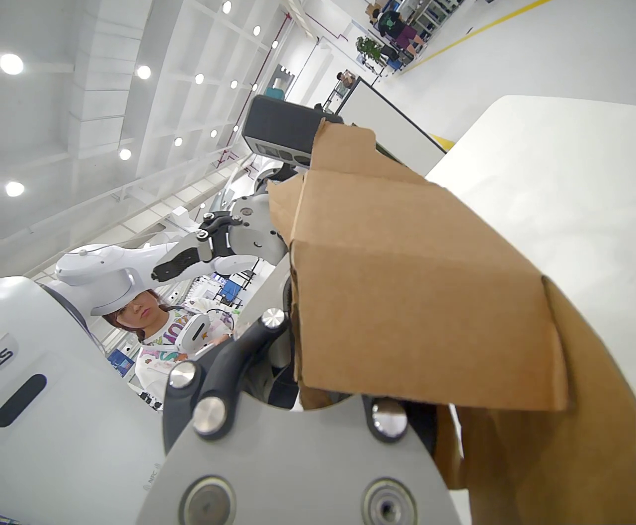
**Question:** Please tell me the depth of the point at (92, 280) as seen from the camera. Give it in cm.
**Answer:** 42.8 cm, roughly.

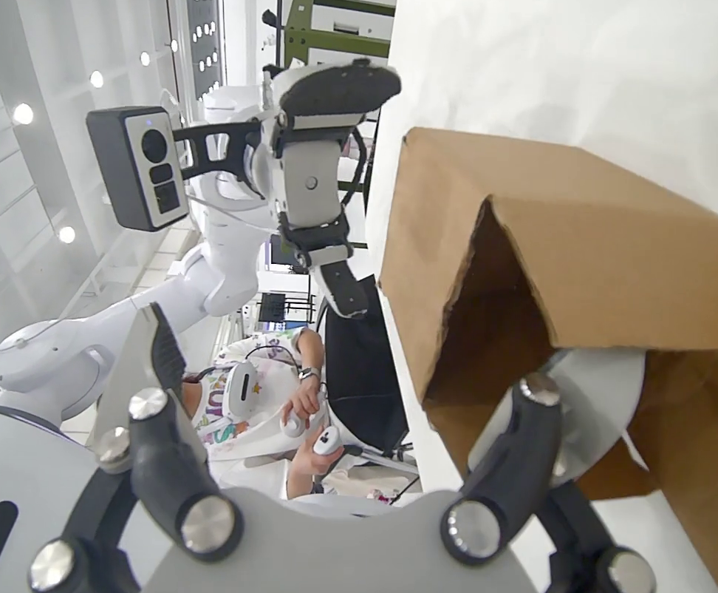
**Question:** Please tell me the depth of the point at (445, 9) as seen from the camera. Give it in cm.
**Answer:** 28.9 cm, roughly.

